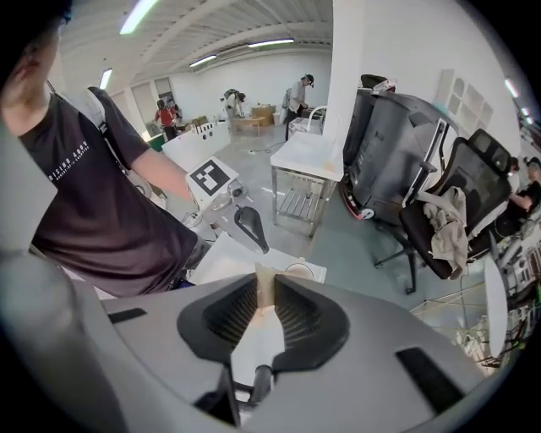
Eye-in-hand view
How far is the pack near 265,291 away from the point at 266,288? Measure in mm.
It comes to 3 mm.
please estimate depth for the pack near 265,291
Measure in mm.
Somewhere near 106 mm.
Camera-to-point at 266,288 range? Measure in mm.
It's roughly 107 mm from the lens.
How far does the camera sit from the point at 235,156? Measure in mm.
Its depth is about 2548 mm.
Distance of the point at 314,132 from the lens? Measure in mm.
About 1285 mm from the camera.
